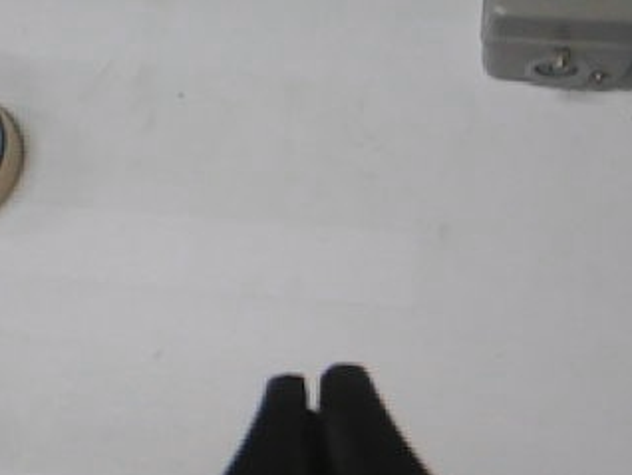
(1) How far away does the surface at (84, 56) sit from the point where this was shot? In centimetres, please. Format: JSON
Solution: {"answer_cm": 41.6}
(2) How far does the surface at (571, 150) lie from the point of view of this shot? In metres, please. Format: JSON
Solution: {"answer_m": 0.382}
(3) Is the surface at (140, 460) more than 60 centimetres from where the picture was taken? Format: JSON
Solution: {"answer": false}
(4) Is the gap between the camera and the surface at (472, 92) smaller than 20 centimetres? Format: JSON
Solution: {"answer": false}
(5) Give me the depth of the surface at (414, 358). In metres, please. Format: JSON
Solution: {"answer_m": 0.359}
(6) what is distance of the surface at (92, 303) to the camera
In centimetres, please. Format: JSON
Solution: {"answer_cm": 37.6}
